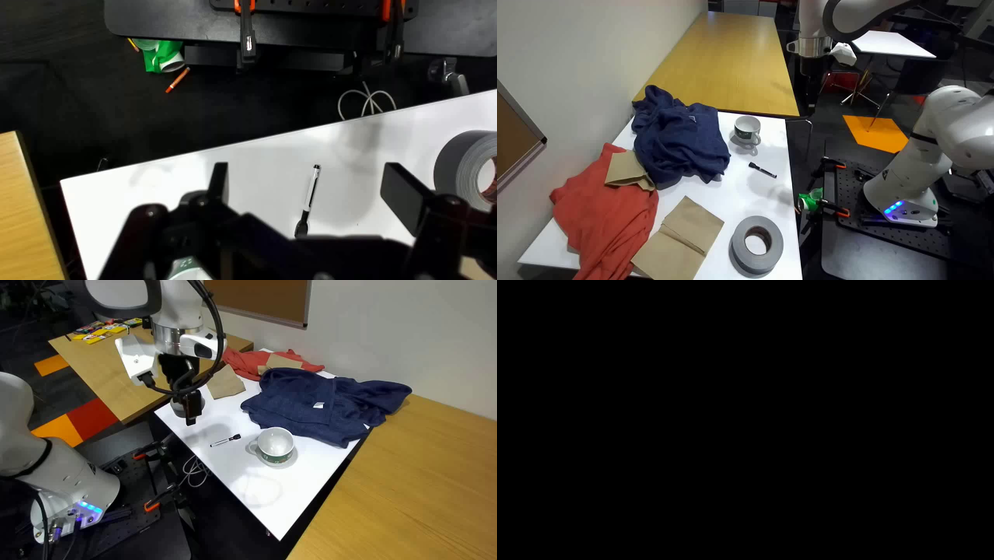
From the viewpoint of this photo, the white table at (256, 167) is 452 mm away.
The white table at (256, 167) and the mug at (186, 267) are 188 mm apart.
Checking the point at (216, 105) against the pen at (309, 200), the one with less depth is the pen at (309, 200).
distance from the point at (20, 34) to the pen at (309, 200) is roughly 1218 mm
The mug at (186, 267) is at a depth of 439 mm.
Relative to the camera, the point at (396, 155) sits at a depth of 466 mm.
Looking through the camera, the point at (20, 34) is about 1050 mm away.
